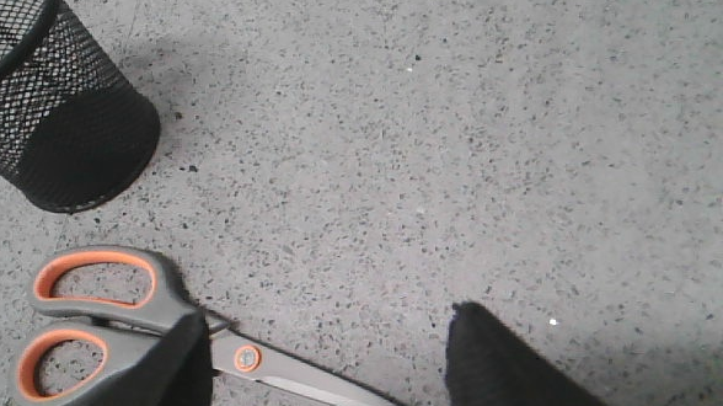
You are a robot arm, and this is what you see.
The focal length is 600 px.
The approach depth from the fingertips to the scissors is about 10.6 centimetres.
From the hand's current position, the scissors is to the left.
Pointing the TCP at the scissors means moving it in the image down.
